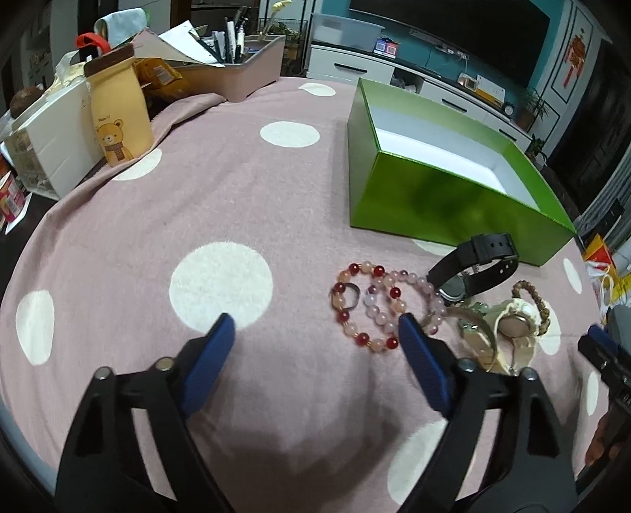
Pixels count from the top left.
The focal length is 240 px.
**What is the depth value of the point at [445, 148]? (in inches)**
12.5

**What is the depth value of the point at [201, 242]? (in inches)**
6.6

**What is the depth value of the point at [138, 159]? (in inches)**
8.3

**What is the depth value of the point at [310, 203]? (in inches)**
8.1

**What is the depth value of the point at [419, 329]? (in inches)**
3.8

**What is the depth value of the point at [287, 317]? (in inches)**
5.7

